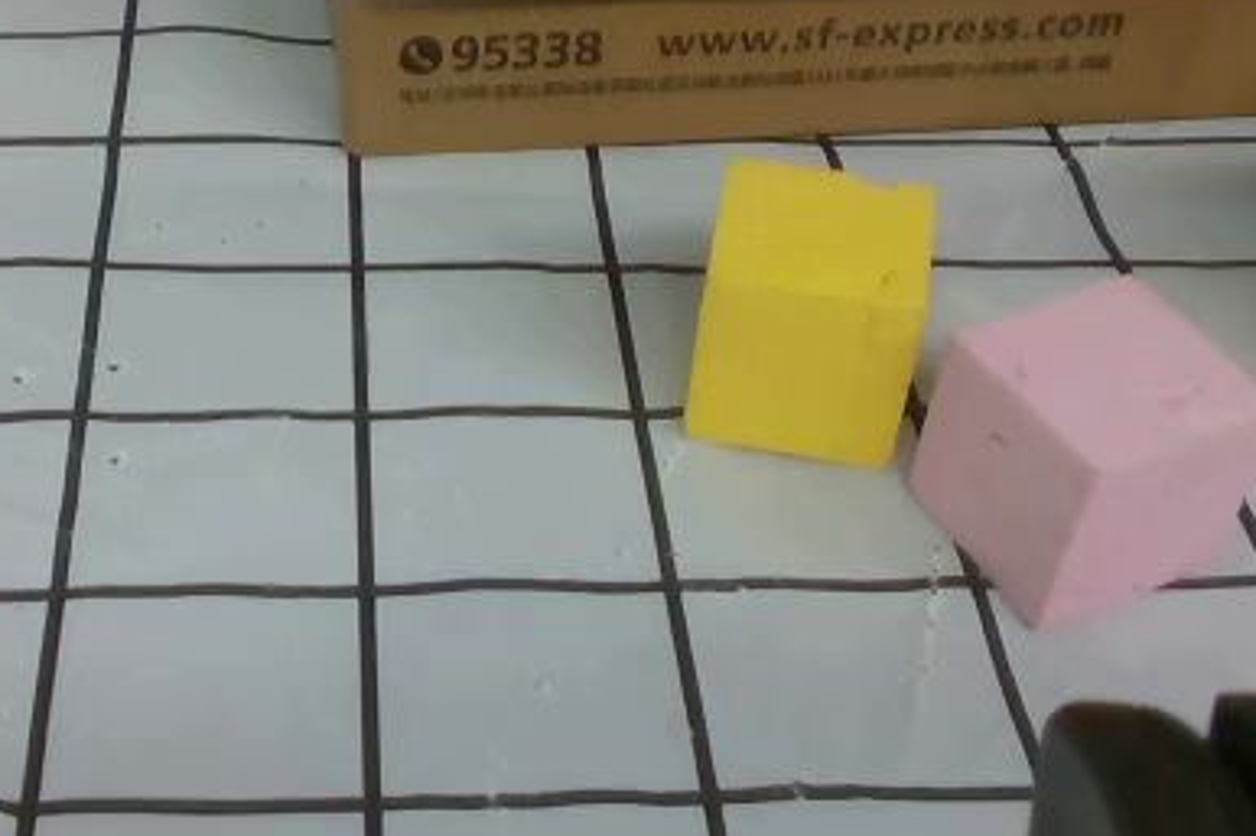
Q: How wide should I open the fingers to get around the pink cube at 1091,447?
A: 50 mm
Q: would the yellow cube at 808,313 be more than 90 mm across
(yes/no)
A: no
